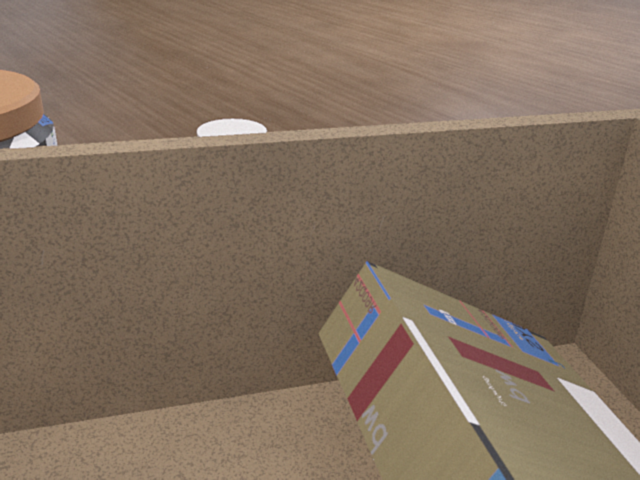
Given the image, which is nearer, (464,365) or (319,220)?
(464,365)

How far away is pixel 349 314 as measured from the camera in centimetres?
24.4

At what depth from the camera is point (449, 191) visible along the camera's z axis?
0.274 m

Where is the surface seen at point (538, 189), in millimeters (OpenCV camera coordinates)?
(92, -21, 285)

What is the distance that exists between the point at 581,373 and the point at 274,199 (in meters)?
0.172

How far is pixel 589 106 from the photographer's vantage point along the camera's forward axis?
0.687 metres

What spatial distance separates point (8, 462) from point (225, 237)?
0.121 meters

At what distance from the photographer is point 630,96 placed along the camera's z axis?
722 mm

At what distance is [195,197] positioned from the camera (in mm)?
246

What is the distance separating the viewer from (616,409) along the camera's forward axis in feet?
0.975

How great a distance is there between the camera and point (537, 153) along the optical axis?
27.6 cm

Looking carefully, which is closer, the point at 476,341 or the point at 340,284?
the point at 476,341

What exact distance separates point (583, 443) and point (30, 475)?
0.649 ft

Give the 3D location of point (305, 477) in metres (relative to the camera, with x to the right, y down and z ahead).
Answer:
(-0.006, 0.091, 0.259)

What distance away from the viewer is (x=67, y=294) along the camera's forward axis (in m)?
0.251

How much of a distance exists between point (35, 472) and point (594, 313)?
251 mm

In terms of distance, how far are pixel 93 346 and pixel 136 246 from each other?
0.047 m

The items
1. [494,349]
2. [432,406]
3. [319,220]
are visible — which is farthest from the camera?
[319,220]

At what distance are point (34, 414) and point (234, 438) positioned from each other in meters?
0.081

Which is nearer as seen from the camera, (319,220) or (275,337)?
(319,220)

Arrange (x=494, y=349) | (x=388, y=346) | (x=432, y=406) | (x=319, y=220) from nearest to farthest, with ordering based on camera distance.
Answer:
(x=432, y=406) → (x=388, y=346) → (x=494, y=349) → (x=319, y=220)

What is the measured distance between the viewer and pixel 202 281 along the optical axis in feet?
0.864

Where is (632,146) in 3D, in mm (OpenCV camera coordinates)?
(131, -39, 284)
